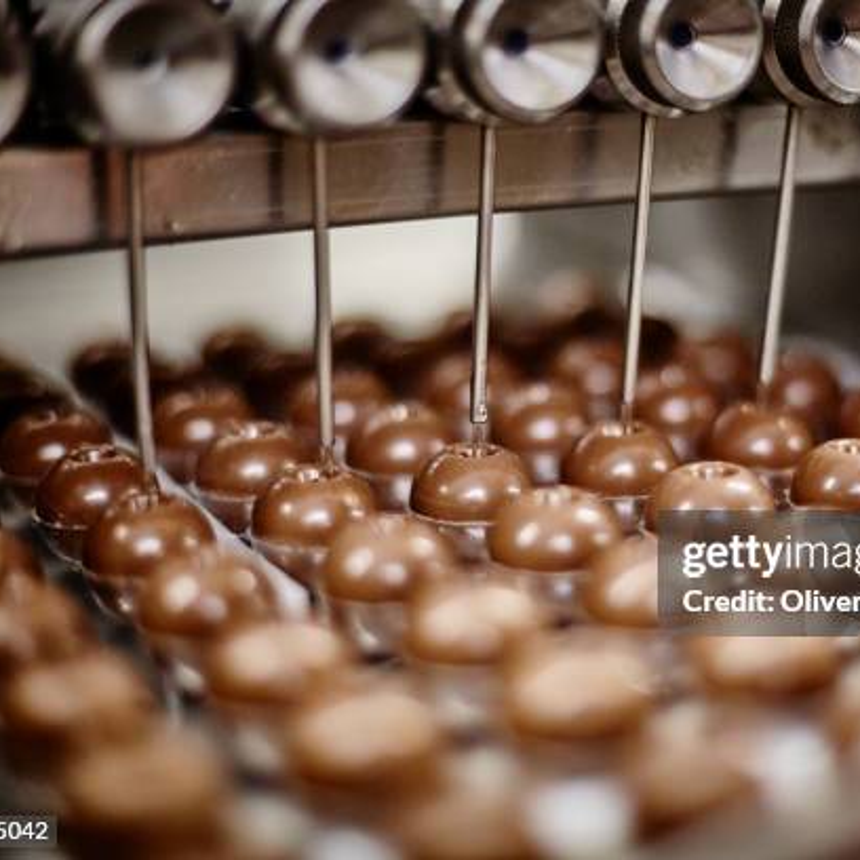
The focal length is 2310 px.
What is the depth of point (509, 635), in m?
0.422
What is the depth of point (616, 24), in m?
0.481
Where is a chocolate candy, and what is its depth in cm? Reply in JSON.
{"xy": [275, 665], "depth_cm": 40.7}
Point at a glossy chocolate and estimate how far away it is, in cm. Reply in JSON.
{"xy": [363, 740], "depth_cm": 38.6}
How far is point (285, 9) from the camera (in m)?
0.439
